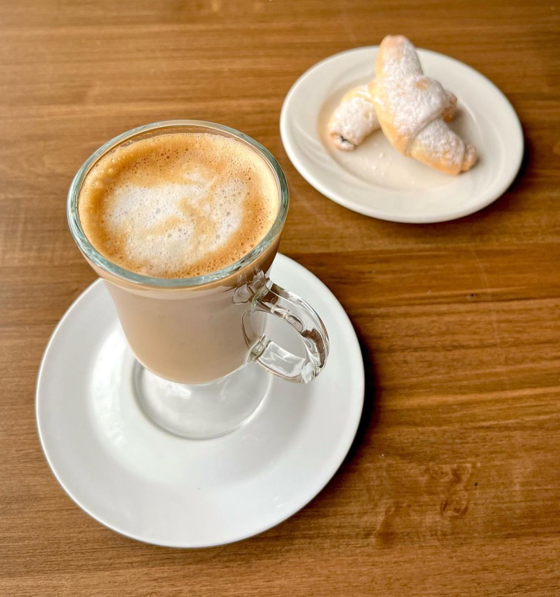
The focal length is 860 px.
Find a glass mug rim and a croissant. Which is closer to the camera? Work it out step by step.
Glass mug rim: pixel (176, 280), depth ≈ 30.8 cm
Croissant: pixel (416, 109), depth ≈ 47.8 cm
Comparison: 30.8 < 47.8
Answer: glass mug rim
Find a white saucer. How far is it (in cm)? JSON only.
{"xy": [179, 467], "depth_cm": 36.1}
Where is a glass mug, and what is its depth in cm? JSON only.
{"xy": [205, 318], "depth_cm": 33.8}
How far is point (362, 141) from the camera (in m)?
0.51
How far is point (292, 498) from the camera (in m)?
0.35
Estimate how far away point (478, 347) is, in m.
0.41
